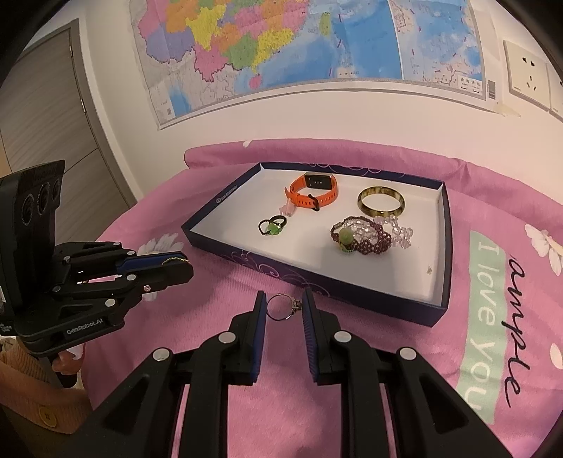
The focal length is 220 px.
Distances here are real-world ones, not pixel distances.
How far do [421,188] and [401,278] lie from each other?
0.142m

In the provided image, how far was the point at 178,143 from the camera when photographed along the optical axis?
62.9 cm

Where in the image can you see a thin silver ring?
(282, 307)

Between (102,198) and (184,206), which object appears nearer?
(184,206)

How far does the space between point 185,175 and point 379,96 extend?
19.05 inches

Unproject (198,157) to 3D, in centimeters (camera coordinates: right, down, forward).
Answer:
(-24.3, -25.1, 55.6)

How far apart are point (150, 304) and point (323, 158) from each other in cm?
35.5

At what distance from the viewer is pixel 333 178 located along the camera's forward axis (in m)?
0.280

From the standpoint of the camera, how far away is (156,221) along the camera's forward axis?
0.360 meters

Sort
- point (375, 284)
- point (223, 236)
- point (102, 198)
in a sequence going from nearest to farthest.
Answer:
1. point (375, 284)
2. point (223, 236)
3. point (102, 198)

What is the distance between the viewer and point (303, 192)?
0.307 metres

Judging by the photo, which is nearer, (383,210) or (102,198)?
(383,210)

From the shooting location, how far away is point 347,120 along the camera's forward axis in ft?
1.023

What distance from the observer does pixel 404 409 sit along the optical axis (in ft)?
0.151

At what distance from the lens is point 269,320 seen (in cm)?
17.7

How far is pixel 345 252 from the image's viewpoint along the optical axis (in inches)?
8.33

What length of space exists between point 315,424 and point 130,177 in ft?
5.207

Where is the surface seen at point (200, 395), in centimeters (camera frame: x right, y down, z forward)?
(-2.4, 4.5, 4.9)

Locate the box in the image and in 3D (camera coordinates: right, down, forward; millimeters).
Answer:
(317, 282), at (28, 31, 172)

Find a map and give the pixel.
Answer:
[282, 53]
